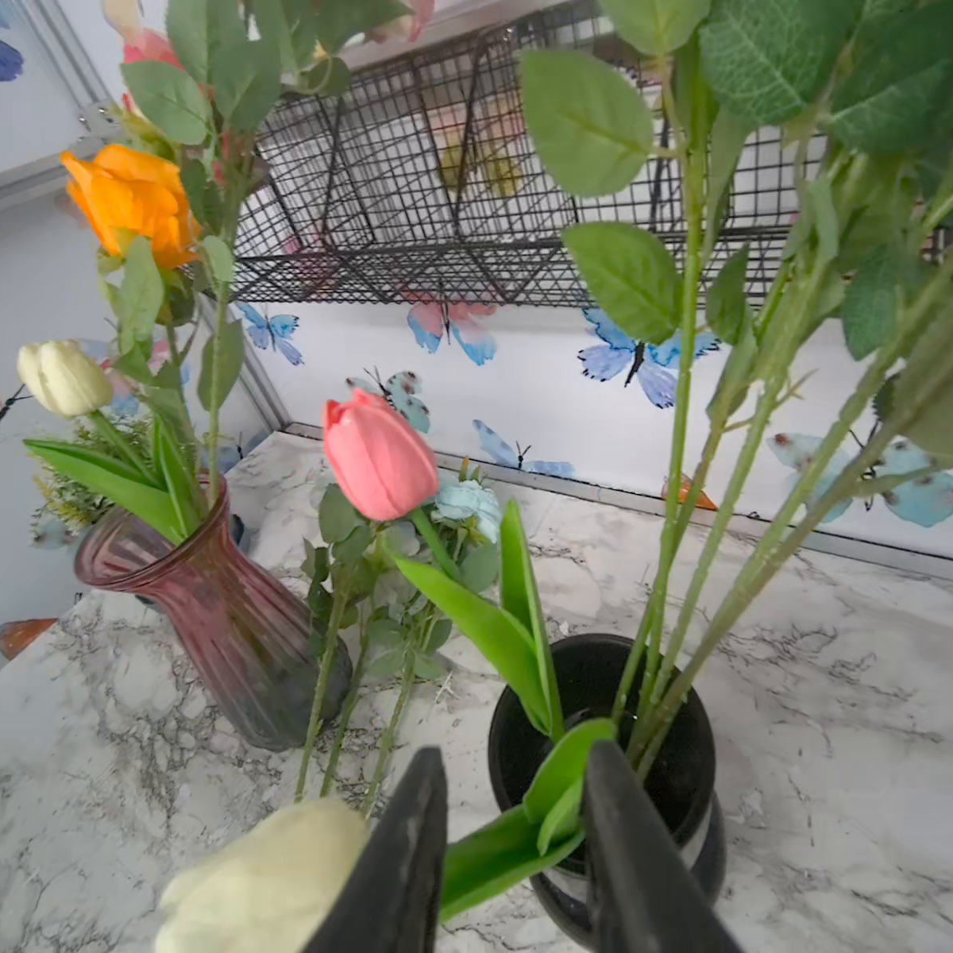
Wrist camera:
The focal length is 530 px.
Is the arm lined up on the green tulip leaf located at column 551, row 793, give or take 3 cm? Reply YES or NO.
NO.

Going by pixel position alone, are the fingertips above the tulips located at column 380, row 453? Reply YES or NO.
NO.

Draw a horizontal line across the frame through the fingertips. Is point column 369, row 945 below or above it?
Below.

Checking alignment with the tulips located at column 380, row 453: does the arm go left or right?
left

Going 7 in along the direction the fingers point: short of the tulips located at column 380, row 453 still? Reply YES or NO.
NO.

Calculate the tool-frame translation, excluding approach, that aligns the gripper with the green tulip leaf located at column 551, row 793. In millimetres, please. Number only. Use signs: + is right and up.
14, -63

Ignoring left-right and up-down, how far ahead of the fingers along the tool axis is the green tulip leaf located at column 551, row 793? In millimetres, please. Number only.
40

